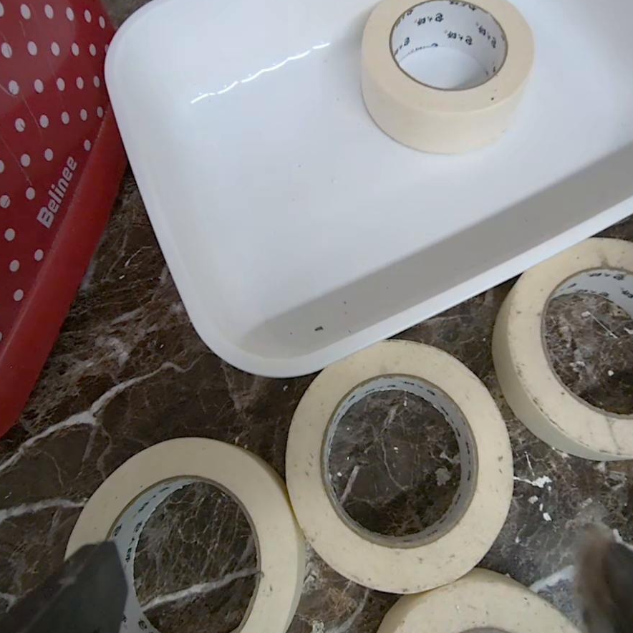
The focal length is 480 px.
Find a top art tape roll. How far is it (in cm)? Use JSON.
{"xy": [445, 39], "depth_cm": 36.8}
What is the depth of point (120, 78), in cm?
28.6
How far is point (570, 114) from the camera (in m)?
0.353
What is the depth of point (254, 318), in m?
0.307
